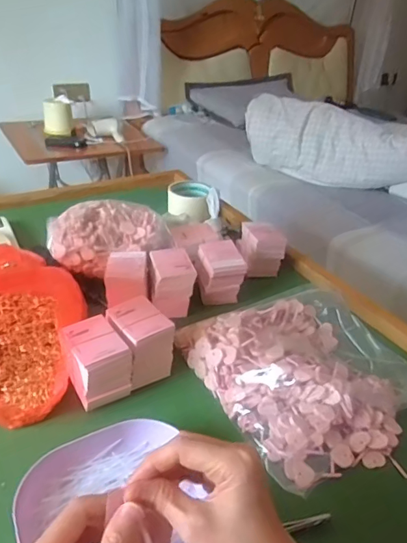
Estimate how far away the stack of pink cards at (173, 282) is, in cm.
60.7
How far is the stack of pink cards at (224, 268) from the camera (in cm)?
63.4
